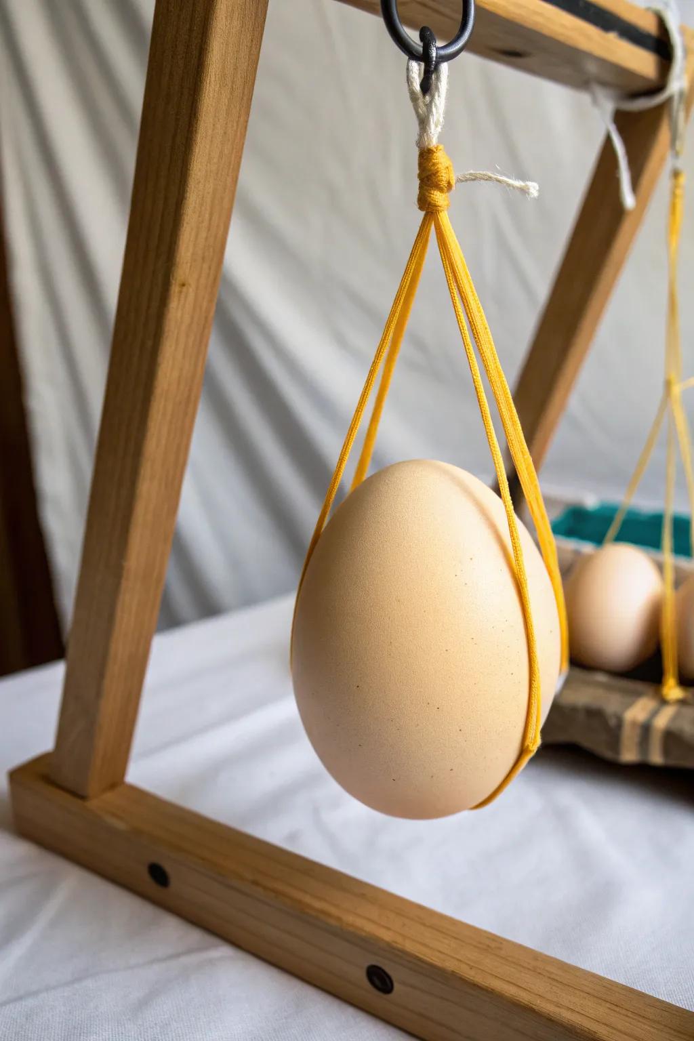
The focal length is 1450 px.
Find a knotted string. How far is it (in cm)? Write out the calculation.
Location: (490, 363)
Edge pixels: (412, 62), (511, 780)
Apparent span = sqrt((511 - 412)^2 + (780 - 62)^2) = 725 px
Real span: about 11.8 cm
Distance = focal length * real span / apparent span = 1450 * 11.8 / 725 = 23.6 cm
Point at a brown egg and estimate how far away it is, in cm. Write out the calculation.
Location: (421, 641)
Edge pixels: (414, 816), (427, 460)
Apparent span = sqrt((427 - 414)^2 + (816 - 460)^2) = 356 px
Real span: about 5.8 cm
Distance = focal length * real span / apparent span = 1450 * 5.8 / 356 = 23.6 cm
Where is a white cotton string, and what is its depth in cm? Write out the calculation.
Location: (435, 124)
Edge pixels: (407, 62), (528, 198)
Apparent span = sqrt((528 - 407)^2 + (198 - 62)^2) = 182 px
Real span: about 2.8 cm
Distance = focal length * real span / apparent span = 1450 * 2.8 / 182 = 22.3 cm
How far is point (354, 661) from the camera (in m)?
0.237
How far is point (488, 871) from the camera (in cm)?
30.7
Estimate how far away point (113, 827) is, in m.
0.297
